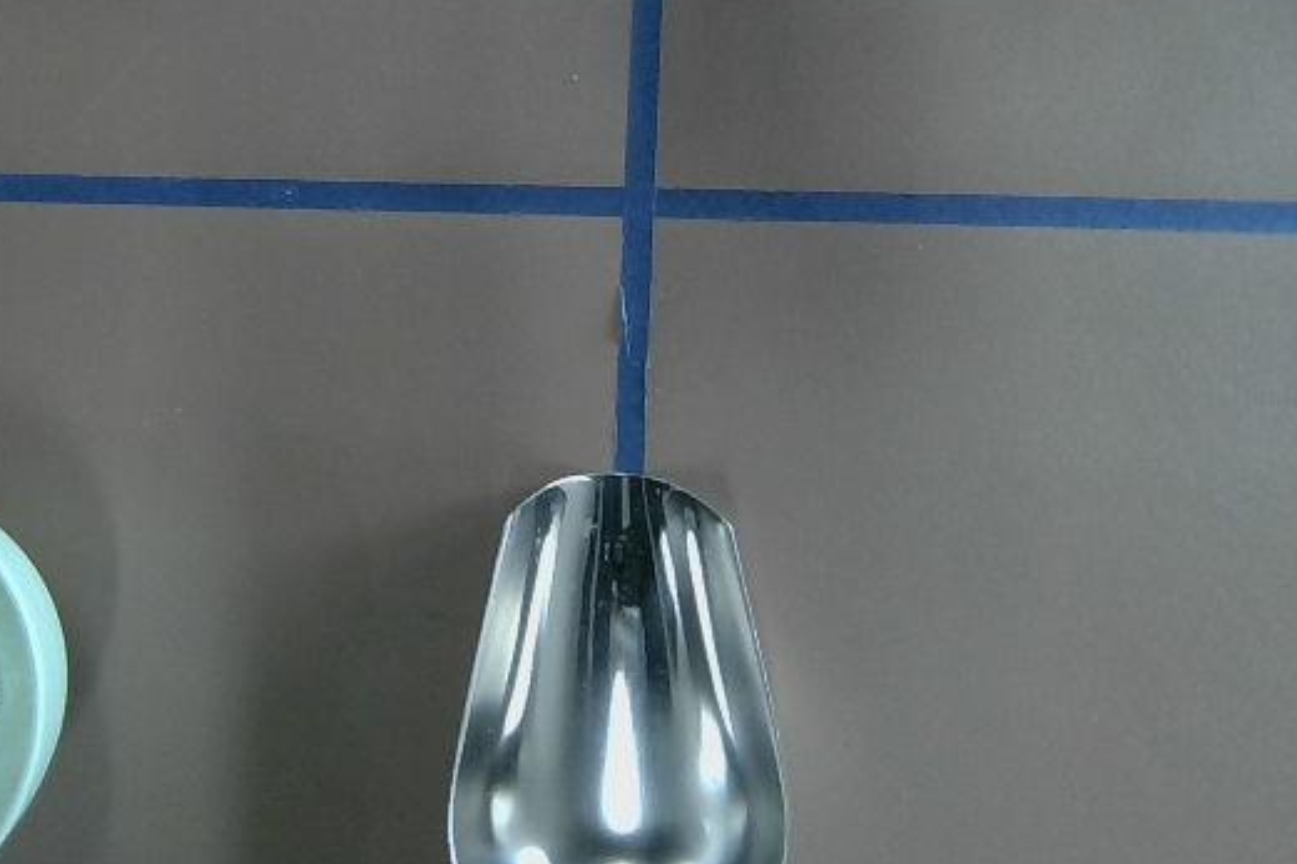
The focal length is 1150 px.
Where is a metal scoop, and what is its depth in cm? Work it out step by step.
Position in the image: (616, 800)
Endpoints: (469, 700), (767, 700)
Size in the image = 767 - 469 = 298 px
Actual size ≈ 9.1 cm
Distance = focal length × actual size / size in the image = 1150 × 9.1 / 298 = 35.1 cm
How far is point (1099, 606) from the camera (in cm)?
36.3
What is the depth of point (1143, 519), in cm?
36.3
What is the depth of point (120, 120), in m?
0.399
